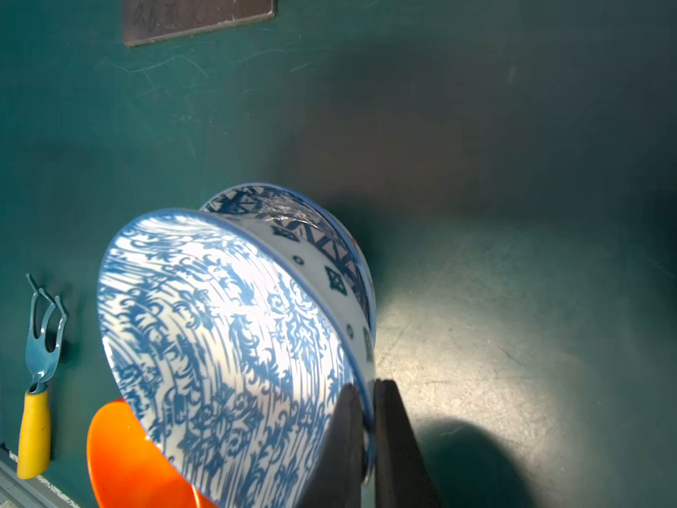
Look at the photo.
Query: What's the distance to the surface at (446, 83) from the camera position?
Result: 14.8 cm
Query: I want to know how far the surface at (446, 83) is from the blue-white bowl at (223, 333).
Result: 17.1 cm
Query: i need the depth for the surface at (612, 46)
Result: 11.8 cm
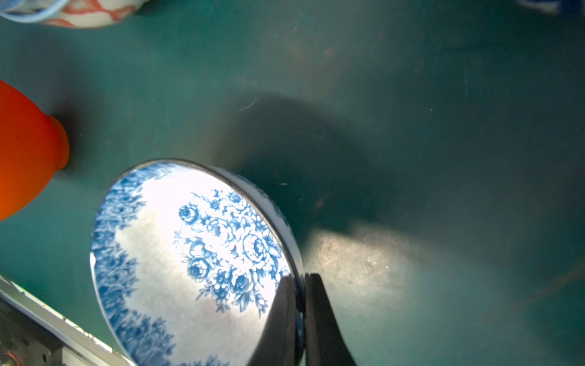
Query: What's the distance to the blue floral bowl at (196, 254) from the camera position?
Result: 13.3 cm
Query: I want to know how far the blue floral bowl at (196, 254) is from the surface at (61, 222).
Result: 17.9 cm
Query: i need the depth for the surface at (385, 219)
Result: 12.3 cm
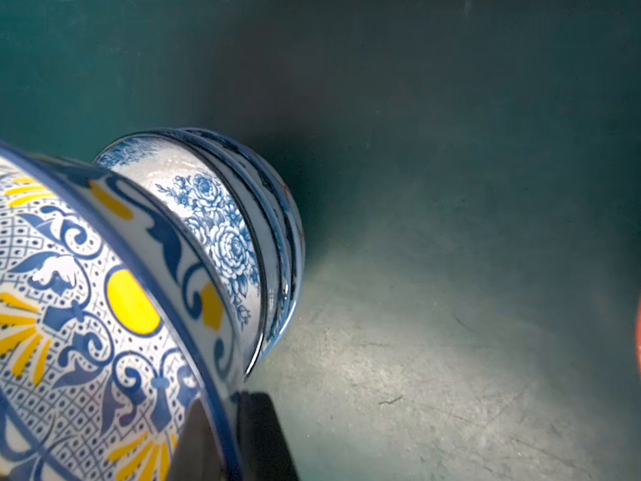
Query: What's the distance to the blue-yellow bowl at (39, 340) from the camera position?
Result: 12.8 cm
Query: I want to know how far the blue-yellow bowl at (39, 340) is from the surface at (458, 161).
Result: 19.3 cm
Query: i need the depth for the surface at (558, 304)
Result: 21.7 cm
